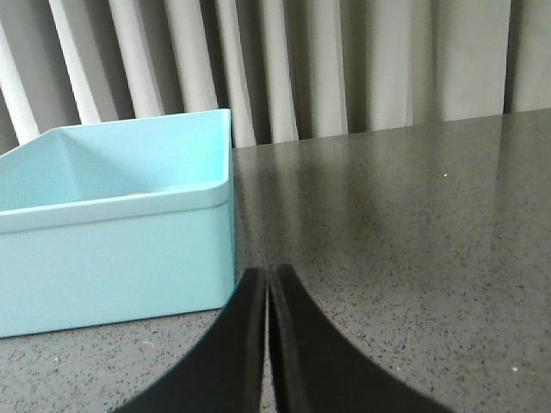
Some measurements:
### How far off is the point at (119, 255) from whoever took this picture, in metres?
0.295 m.

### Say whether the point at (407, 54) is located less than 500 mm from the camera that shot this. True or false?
False.

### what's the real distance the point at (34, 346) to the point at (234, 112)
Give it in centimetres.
54.5 cm.

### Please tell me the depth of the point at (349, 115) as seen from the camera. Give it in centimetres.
80.5 cm.

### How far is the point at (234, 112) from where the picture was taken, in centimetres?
78.0 cm.

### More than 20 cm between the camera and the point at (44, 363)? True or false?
True.

